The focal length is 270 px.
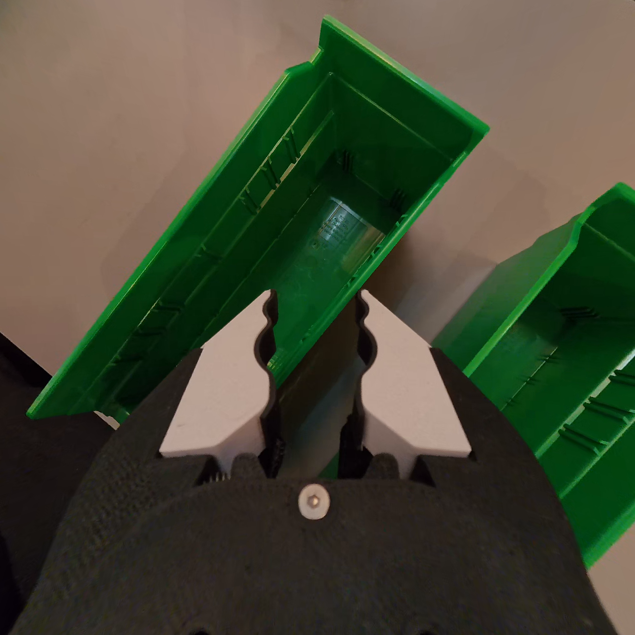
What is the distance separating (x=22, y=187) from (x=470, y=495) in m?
0.43

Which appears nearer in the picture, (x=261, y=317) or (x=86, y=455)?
(x=261, y=317)

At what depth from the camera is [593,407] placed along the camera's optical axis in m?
0.16

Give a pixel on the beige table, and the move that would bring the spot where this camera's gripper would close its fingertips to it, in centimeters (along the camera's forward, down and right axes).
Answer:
[103,137], offset (11.2, -16.4, -21.3)

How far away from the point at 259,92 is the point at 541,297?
0.31 m

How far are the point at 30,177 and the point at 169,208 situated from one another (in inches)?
6.09

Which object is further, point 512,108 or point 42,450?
point 42,450

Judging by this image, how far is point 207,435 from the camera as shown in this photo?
6.5 centimetres

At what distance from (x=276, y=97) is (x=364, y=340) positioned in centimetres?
13.7

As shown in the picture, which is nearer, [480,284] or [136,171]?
[480,284]

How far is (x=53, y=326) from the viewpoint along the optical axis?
268 millimetres

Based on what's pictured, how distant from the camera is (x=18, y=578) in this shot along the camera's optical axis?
0.866 feet

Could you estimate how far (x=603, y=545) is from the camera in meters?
0.12

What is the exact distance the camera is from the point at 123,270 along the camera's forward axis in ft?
0.86

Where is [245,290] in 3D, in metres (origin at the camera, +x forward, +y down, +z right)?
(0.239, -0.024, -0.065)

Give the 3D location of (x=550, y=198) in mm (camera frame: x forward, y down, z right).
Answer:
(224, -100, 195)

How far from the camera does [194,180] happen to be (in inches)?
10.05

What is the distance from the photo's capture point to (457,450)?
0.06 meters

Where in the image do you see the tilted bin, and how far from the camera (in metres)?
(275, 223), 0.218 metres
